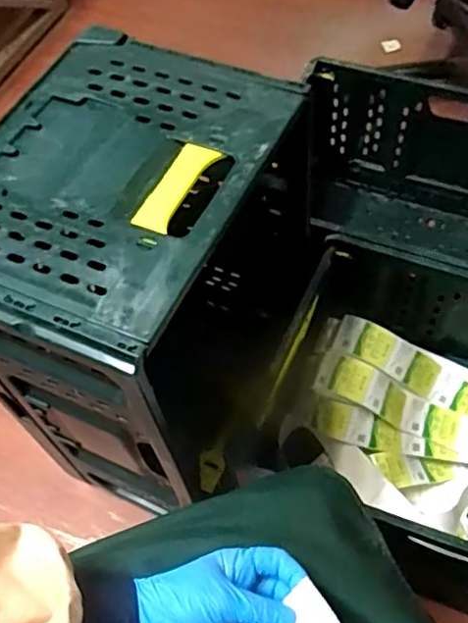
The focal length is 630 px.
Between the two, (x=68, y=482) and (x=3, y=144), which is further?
(x=68, y=482)

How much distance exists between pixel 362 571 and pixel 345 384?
445 millimetres

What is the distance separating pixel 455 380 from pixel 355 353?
0.19 meters

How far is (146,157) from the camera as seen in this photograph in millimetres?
673

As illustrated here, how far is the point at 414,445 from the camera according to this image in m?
0.99

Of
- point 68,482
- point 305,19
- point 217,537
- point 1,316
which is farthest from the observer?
point 305,19

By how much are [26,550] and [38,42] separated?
1.69 metres

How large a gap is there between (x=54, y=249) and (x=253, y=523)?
31.3 centimetres

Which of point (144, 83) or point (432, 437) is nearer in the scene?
point (144, 83)

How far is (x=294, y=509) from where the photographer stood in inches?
21.28

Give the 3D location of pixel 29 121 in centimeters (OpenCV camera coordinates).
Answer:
(-22.0, -20.3, 71.4)

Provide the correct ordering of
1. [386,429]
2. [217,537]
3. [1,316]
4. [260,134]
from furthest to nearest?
[386,429]
[260,134]
[1,316]
[217,537]

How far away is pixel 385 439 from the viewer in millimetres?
982

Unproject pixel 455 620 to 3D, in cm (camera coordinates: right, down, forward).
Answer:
(33.1, 46.1, 88.2)

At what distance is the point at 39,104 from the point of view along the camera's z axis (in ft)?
2.38

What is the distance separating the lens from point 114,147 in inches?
27.17

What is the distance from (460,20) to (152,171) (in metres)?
1.26

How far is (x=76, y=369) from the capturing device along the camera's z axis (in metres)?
0.64

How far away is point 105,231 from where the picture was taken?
61.9cm

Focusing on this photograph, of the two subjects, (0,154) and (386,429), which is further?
(386,429)

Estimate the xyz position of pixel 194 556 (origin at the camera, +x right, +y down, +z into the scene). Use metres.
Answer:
(-0.031, 0.194, 0.478)

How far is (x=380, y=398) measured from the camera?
3.176 ft

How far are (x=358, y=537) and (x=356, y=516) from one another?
24mm
